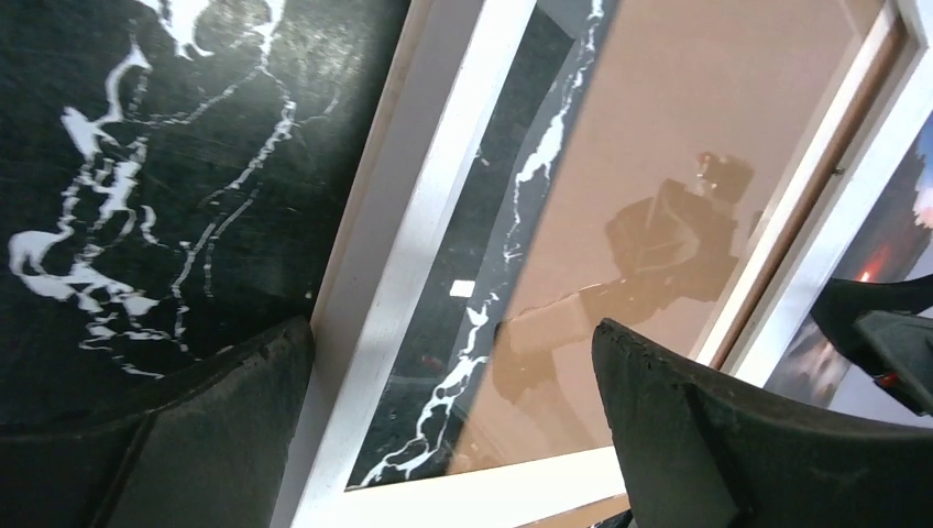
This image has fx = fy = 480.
gap fingertips the white frame bar seen at x=902, y=109: 36.0 centimetres
